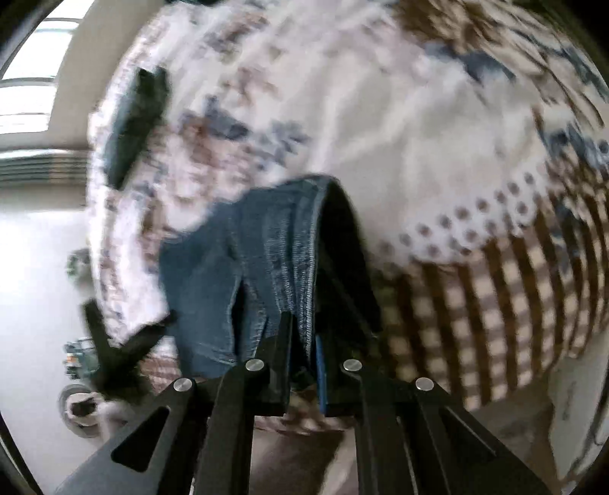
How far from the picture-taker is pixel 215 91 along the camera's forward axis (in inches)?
12.06

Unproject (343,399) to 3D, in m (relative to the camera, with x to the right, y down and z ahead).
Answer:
(0.014, 0.046, 0.064)

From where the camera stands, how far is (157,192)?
16.22 inches

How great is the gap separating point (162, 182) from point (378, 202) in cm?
41.6

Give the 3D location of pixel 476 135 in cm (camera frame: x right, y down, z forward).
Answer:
(16.2, -11.2, 14.9)

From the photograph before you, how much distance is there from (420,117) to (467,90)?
68mm

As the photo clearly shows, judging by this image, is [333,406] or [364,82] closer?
[333,406]

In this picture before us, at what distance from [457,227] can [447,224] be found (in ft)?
0.033

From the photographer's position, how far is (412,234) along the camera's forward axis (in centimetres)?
19.8

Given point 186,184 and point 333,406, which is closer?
point 333,406

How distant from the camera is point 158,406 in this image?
1.99 inches

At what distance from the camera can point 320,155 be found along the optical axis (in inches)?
9.05

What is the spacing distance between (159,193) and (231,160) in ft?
0.743

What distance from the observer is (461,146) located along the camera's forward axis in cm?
15.9

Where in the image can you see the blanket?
(419, 133)

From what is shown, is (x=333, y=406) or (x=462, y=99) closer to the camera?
(x=333, y=406)

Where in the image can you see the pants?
(274,248)

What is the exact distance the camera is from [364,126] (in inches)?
8.00

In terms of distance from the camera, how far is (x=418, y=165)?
18.5cm
